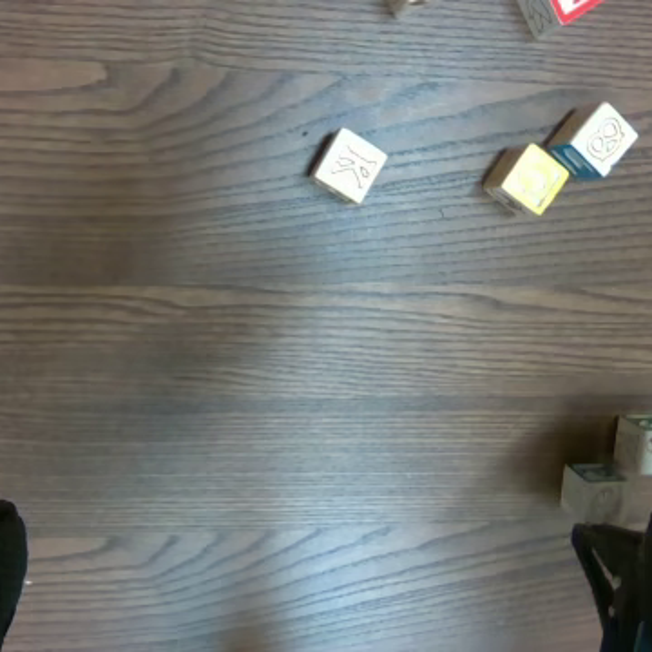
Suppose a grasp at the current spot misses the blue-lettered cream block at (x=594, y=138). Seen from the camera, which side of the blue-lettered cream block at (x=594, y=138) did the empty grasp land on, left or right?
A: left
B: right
A
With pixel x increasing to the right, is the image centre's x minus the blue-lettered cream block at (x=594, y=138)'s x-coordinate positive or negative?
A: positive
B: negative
B
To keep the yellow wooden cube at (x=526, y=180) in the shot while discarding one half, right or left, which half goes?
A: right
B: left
B
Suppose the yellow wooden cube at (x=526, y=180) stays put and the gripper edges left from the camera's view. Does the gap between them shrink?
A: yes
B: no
B
